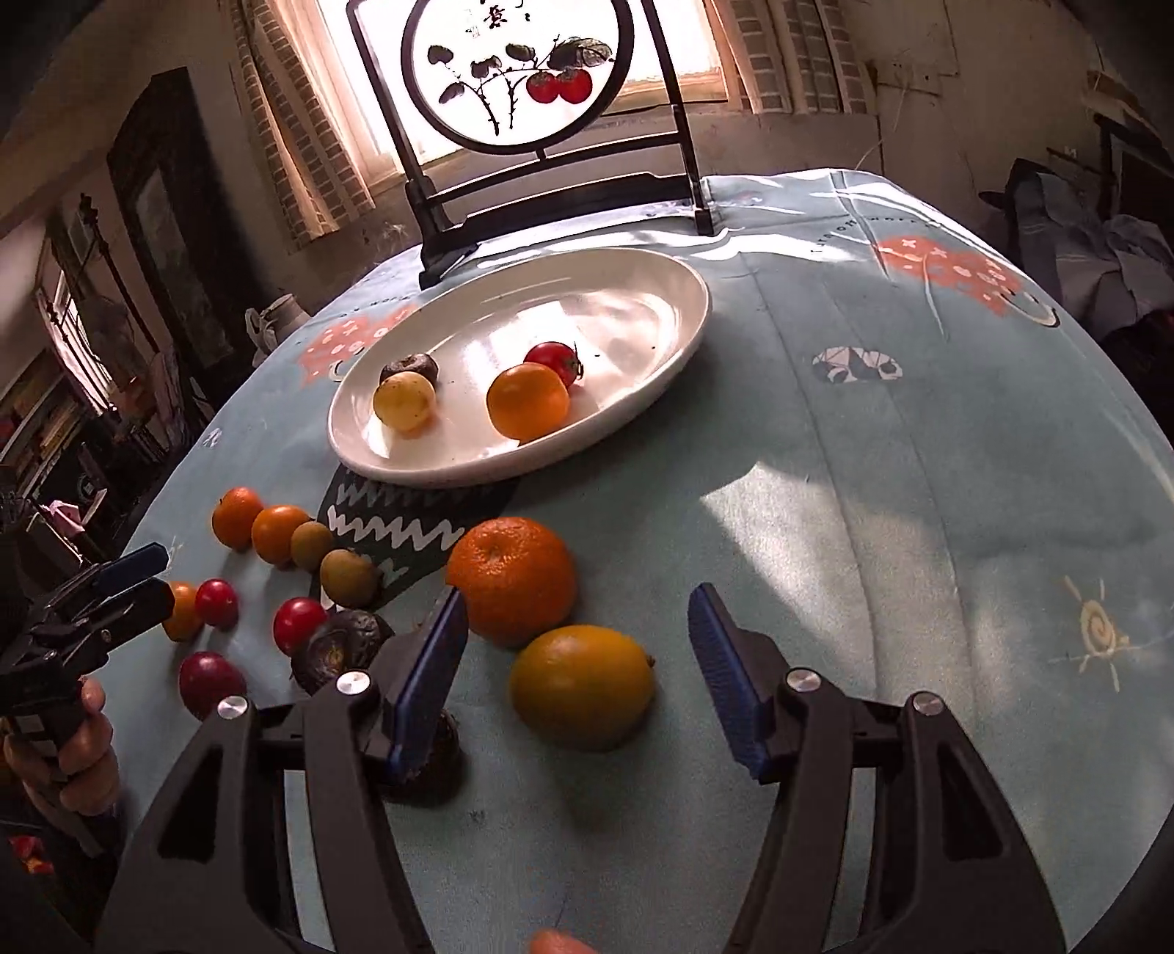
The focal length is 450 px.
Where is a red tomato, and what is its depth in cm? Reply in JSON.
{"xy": [556, 356], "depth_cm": 23.5}
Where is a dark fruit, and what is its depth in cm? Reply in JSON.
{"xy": [348, 641], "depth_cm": 15.1}
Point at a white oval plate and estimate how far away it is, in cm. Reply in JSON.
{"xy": [633, 310], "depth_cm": 29.8}
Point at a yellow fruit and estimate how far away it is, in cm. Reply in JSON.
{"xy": [580, 684], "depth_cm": 11.0}
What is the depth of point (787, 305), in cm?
25.2
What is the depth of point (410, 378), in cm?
25.1
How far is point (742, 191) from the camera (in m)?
0.489
